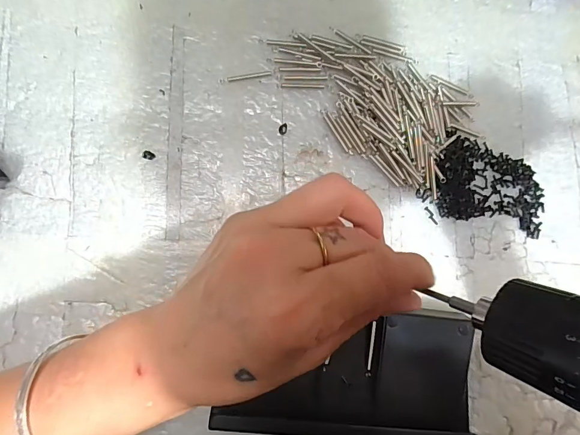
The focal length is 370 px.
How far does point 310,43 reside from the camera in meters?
0.269

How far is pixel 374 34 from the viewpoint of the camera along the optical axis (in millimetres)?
279

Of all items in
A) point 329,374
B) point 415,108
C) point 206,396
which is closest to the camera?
point 206,396

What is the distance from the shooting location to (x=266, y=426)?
232mm

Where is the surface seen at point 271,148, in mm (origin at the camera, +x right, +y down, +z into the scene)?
(-13, -49, 263)

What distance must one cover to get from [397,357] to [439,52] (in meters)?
0.225

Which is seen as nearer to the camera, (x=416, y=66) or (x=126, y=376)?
(x=126, y=376)

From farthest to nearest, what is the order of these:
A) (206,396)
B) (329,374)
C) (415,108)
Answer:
(415,108)
(329,374)
(206,396)

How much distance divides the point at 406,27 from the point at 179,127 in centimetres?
18.5

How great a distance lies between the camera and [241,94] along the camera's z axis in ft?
0.867

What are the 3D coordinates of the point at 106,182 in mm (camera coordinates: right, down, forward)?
(-121, -23, 247)

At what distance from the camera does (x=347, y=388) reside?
239mm

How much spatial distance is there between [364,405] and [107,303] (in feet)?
0.582

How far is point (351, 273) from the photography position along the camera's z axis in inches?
5.14

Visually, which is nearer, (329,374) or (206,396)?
(206,396)

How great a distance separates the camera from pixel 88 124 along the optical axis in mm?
249

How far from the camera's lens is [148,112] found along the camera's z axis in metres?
0.255

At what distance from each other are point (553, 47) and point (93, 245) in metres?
0.373

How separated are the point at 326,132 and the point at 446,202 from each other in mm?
101

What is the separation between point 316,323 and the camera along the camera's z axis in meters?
0.124

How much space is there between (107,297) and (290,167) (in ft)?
0.487

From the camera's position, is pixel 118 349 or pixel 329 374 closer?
pixel 118 349

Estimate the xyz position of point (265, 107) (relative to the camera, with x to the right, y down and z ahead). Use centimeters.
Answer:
(-1.7, -7.8, 26.5)
